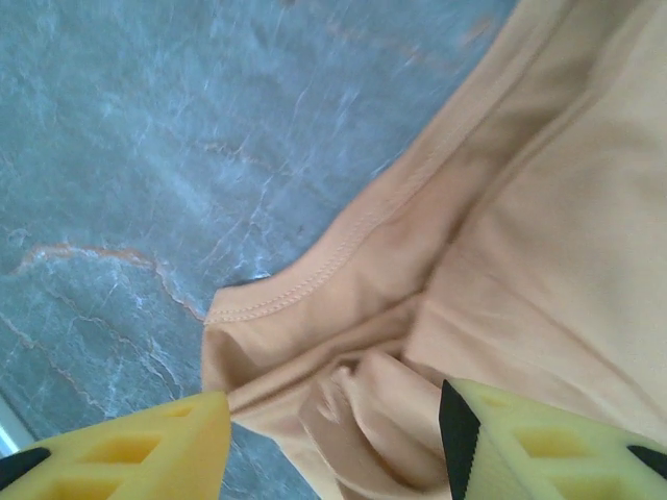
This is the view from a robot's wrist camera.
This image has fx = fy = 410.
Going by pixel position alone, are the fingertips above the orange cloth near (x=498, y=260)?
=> no
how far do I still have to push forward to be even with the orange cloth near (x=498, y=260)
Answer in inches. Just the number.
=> 2.2
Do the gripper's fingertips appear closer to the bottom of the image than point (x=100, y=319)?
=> yes
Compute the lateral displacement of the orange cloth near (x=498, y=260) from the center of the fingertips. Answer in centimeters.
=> 5.6 to the right
